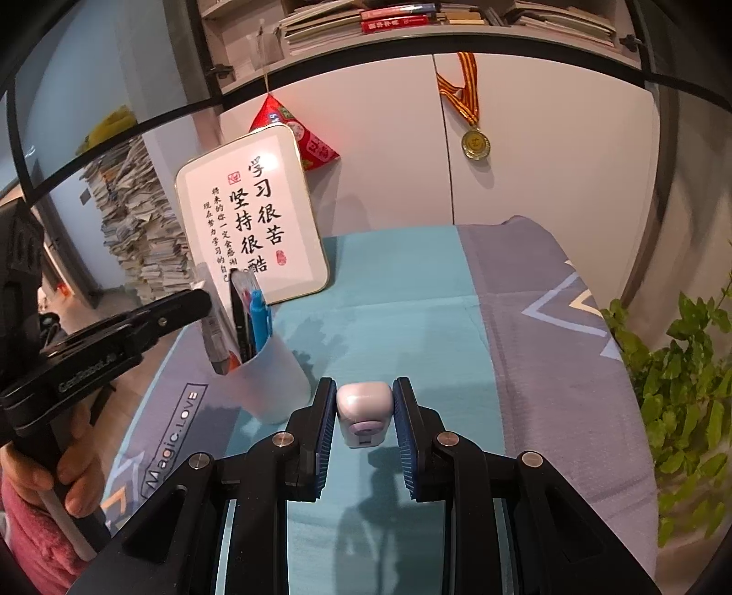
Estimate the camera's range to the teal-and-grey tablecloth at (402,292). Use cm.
~34.1 cm

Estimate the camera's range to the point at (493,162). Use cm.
~47.4 cm

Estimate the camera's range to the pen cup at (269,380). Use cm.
~21.2 cm

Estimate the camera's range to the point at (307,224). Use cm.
~34.7 cm

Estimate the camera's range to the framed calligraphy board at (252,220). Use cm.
~34.2 cm

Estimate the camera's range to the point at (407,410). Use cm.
~9.7 cm

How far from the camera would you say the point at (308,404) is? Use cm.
~25.7 cm

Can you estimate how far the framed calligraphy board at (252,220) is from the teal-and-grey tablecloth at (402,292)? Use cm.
~22.0 cm

